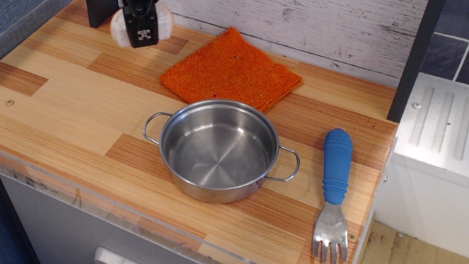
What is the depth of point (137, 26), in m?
0.443
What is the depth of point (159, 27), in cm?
45.1
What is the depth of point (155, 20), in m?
0.443
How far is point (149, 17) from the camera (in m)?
0.438
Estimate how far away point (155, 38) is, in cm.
46.9
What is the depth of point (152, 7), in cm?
43.7
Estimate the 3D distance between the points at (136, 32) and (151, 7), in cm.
3.3
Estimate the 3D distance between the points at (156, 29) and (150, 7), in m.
0.022
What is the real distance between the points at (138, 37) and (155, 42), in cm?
1.7
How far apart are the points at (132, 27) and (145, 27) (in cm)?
2.1
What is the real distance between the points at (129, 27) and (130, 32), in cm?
0.6
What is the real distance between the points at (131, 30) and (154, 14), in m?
0.025
